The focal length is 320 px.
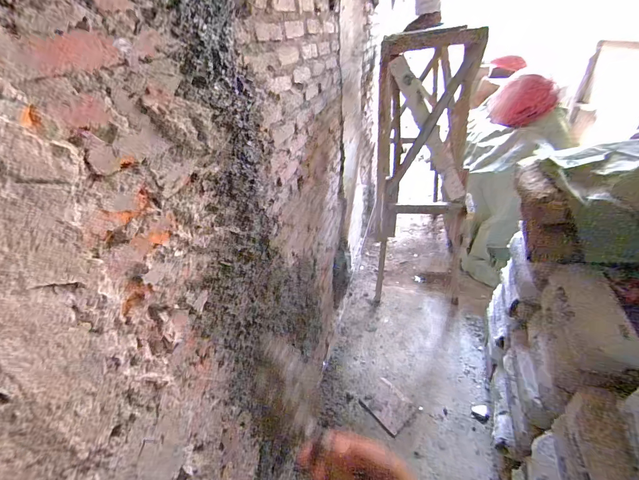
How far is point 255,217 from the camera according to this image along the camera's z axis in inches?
30.52

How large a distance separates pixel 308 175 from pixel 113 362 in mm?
867

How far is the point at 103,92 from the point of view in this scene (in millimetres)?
389

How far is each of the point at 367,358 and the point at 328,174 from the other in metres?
1.009

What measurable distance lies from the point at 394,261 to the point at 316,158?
1.531 m

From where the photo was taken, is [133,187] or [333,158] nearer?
[133,187]

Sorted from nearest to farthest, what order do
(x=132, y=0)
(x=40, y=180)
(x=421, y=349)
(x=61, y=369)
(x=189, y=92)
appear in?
1. (x=40, y=180)
2. (x=61, y=369)
3. (x=132, y=0)
4. (x=189, y=92)
5. (x=421, y=349)

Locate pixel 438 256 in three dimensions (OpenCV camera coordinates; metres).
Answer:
(0.907, 0.124, 2.413)

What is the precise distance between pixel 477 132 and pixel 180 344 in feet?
8.027

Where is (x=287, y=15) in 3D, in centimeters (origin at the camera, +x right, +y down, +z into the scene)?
(-8.4, -59.5, 84.1)

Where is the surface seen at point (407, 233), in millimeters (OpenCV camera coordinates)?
(769, -58, 2782)

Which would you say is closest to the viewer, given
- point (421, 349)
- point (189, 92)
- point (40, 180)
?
point (40, 180)

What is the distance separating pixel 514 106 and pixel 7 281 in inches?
105.90

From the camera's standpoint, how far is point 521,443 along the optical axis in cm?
109.0

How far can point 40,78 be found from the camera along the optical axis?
32.3 cm

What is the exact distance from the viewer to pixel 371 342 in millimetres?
1807

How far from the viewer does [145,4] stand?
0.431 metres

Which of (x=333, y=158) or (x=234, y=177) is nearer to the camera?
(x=234, y=177)

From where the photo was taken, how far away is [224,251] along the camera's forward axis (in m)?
0.679

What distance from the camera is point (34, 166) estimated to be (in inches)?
12.55

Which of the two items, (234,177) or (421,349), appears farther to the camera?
(421,349)

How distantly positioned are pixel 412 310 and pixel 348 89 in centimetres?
133.4

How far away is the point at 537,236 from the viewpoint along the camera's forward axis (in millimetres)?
1206
